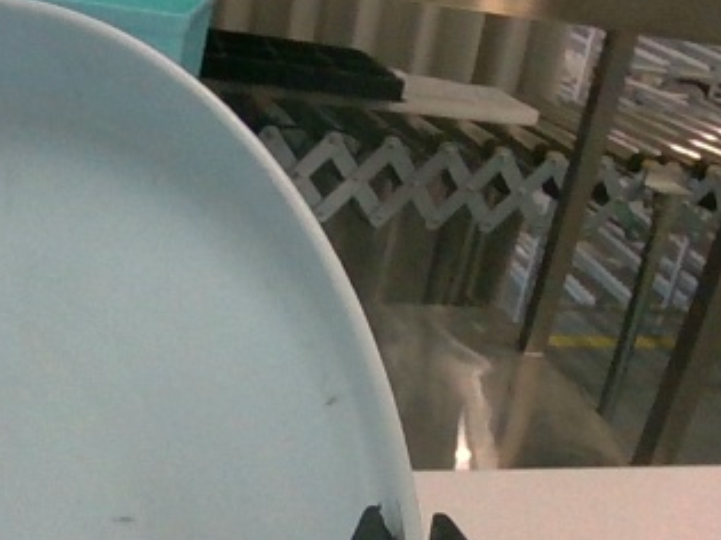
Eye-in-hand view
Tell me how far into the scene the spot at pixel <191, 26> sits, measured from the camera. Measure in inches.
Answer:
about 26.6 in
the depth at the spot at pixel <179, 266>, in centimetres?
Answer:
about 12.4 cm
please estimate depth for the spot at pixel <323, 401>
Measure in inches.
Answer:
about 4.0 in
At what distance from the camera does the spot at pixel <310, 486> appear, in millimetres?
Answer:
about 101 mm
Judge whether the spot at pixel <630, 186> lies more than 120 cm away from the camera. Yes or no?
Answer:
yes
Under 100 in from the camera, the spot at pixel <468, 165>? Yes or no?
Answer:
yes
